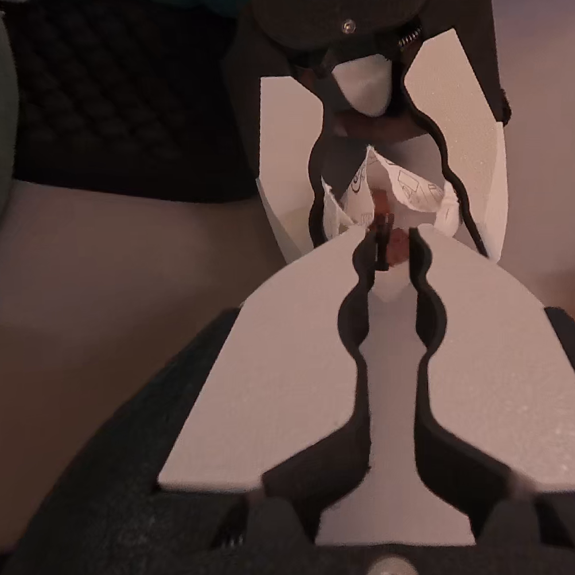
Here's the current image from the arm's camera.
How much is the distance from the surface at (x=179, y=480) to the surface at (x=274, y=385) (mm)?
19 millimeters
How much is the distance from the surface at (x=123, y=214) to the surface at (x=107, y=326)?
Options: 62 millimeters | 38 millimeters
62 millimeters
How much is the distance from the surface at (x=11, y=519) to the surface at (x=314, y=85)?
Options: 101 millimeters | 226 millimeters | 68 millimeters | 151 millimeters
226 millimeters
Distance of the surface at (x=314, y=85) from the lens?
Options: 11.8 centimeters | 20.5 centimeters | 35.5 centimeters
20.5 centimeters
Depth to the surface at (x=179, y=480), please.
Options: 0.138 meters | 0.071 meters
0.071 meters
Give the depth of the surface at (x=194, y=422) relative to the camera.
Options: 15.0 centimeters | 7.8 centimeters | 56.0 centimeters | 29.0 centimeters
7.8 centimeters
